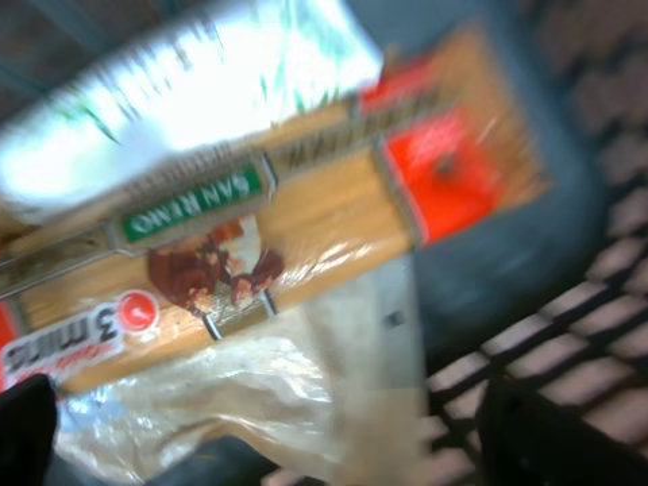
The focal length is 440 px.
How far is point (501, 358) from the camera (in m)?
0.22
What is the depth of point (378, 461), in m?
0.21
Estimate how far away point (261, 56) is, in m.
0.20
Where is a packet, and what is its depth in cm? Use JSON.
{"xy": [281, 211], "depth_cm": 20.3}
